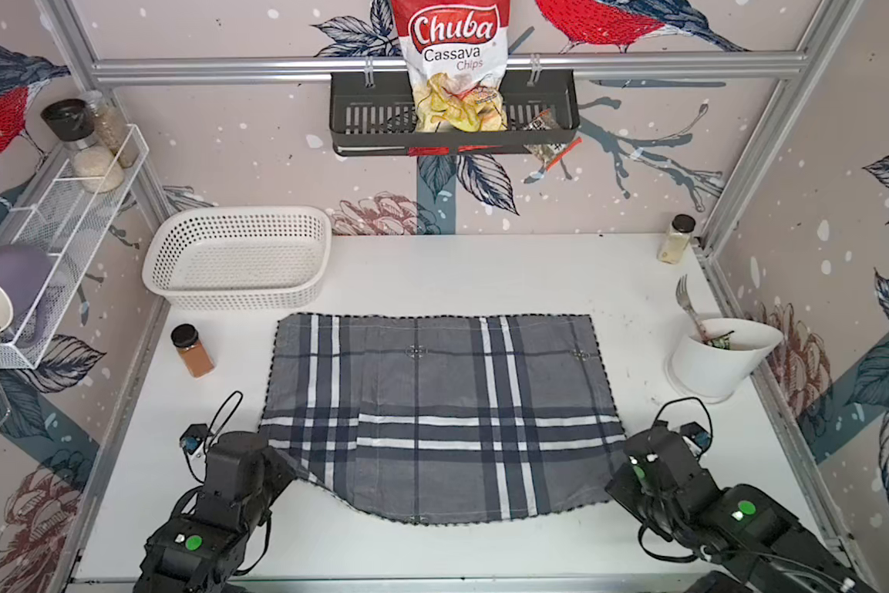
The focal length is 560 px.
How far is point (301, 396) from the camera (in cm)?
99.3
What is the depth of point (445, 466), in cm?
91.4
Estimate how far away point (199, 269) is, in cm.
119.7
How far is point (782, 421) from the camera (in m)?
1.009
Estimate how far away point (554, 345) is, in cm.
105.9
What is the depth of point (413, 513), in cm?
84.9
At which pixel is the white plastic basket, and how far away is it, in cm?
(201, 257), 122.1 cm
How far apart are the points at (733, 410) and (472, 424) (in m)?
0.458
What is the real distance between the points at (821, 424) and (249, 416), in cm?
97.2
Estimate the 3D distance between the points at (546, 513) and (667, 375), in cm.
36.3
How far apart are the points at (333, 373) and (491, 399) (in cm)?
28.9
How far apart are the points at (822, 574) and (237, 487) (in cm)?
57.1
